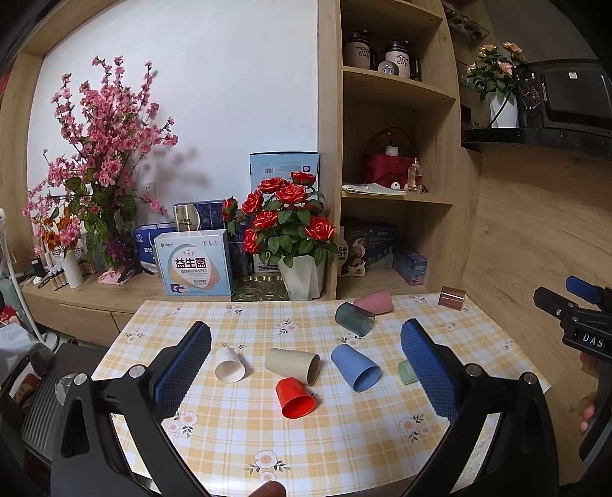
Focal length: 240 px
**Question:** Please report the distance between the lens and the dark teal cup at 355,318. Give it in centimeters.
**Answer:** The estimated depth of the dark teal cup at 355,318 from the camera is 59.8 centimeters.

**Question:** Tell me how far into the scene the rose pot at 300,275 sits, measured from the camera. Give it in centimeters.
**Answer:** The distance between the lens and the rose pot at 300,275 is 75.0 centimeters.

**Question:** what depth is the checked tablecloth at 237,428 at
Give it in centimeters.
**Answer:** In this image, the depth of the checked tablecloth at 237,428 is roughly 33.7 centimeters.

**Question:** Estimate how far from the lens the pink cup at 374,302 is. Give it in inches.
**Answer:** Looking through the camera, the pink cup at 374,302 is about 26.3 inches away.

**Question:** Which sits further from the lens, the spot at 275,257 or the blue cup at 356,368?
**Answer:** Comparing the blue cup at 356,368 with the spot at 275,257, the object at greater depth is the spot at 275,257.

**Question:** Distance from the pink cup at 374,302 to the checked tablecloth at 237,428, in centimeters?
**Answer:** The distance separating the checked tablecloth at 237,428 and the pink cup at 374,302 is roughly 50.3 centimeters.

